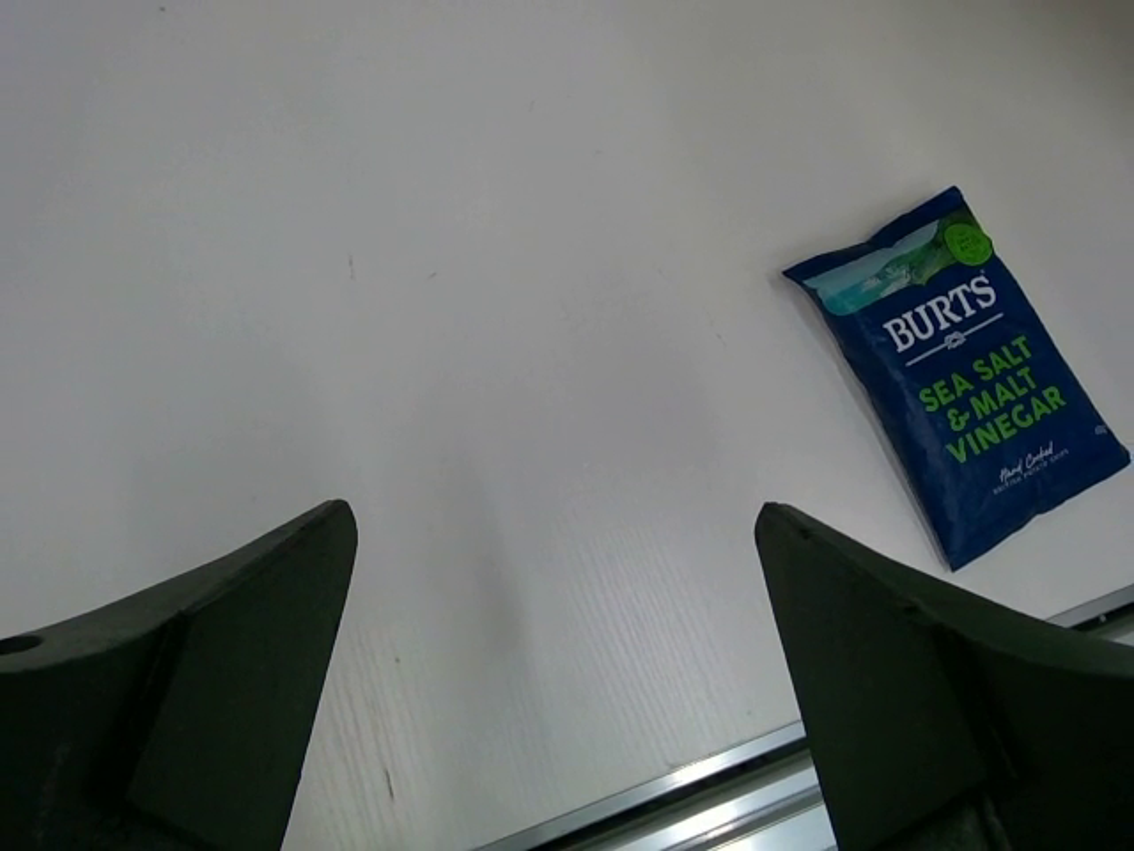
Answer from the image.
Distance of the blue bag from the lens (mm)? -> approximately 384 millimeters
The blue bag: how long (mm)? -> approximately 190 millimeters
